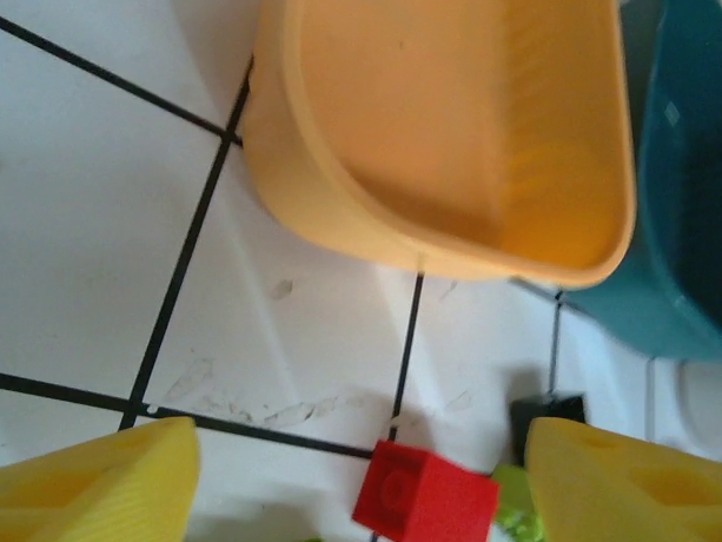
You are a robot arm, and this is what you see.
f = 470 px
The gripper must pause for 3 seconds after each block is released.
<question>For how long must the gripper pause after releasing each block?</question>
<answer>The gripper must pause for 3 seconds.</answer>
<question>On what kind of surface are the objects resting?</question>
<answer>White tiles with dark grout lines</answer>
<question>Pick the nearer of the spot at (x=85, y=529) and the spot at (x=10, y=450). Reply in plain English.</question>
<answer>The spot at (x=85, y=529) is closer.</answer>
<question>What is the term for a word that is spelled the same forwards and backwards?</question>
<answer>Such a word is called a palindrome.</answer>
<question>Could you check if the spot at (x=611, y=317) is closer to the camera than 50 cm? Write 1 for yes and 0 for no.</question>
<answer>1</answer>
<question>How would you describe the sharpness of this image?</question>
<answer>Soft and somewhat blurry</answer>
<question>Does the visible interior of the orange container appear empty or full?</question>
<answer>Empty</answer>
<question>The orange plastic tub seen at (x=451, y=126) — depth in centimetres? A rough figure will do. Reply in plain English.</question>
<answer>I'd estimate 24 cm.</answer>
